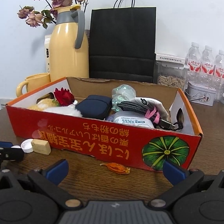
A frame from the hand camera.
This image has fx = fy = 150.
the box at (96, 133) camera distance = 0.18 m.
range to the orange wrapper at (116, 167) = 0.18 m.
closer one (the surface at (160, 8), the surface at (221, 150)) = The surface at (221, 150).
nearer to lens (the surface at (171, 114) / the surface at (44, 24)) = The surface at (171, 114).
depth reading for the surface at (51, 55) = 0.43 m.
